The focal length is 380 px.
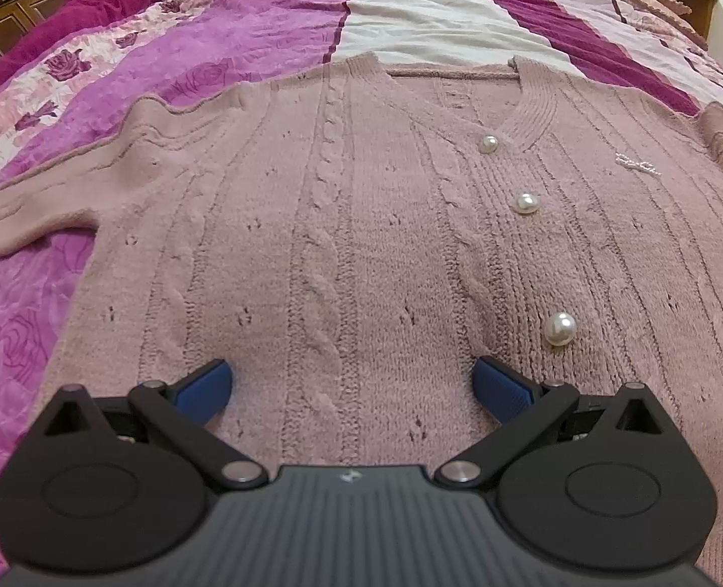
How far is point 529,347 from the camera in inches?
5.24

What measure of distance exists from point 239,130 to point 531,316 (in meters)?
0.234

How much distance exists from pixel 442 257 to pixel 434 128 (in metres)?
0.121

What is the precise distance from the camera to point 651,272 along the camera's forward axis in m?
0.147

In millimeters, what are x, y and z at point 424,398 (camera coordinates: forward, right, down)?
(130, 23, 38)

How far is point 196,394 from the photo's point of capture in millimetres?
105

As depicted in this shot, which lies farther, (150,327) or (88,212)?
(88,212)

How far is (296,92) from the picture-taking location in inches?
11.25

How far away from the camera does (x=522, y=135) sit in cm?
22.3

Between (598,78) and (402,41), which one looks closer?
(598,78)

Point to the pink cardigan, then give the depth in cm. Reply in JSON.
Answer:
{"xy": [346, 244], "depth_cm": 16.8}

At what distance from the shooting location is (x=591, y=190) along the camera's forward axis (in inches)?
7.11

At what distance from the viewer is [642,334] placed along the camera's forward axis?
128 millimetres

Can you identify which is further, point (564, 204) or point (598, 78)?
point (598, 78)

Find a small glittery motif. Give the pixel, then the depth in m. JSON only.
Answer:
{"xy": [637, 166], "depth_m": 0.194}

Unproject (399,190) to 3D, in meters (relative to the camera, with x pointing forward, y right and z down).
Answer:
(0.191, 0.020, -0.054)

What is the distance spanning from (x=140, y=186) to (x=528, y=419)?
0.817 ft

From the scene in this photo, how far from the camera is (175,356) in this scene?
0.142 metres

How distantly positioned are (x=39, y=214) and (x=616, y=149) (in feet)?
1.398
